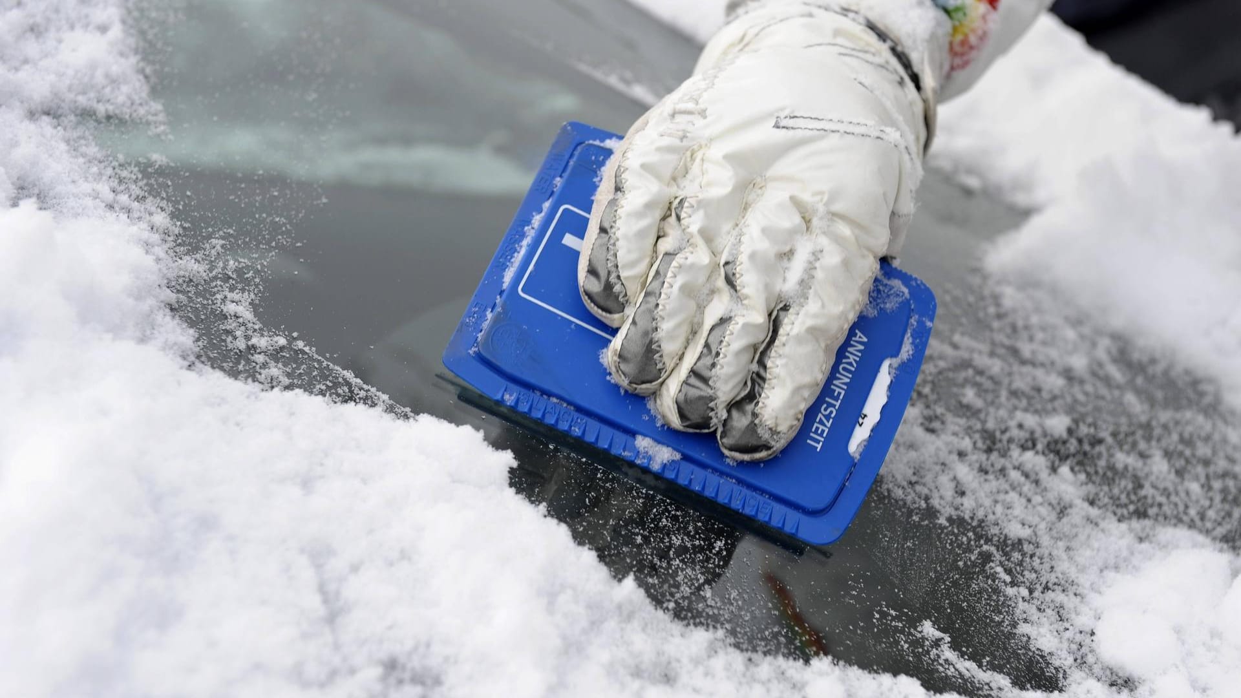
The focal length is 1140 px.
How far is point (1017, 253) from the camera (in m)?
0.524
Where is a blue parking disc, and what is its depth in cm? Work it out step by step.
Position in the image: (582, 402)
Endpoints: (481, 284), (884, 455)
Size in pixels = √((884 - 481)² + (455 - 284)²) = 438 px
Actual size ≈ 15.0 cm
Distance = focal length × actual size / size in pixels = 1140 × 15.0 / 438 = 39.0 cm
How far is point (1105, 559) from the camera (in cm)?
42.4
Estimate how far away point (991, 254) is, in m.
0.525
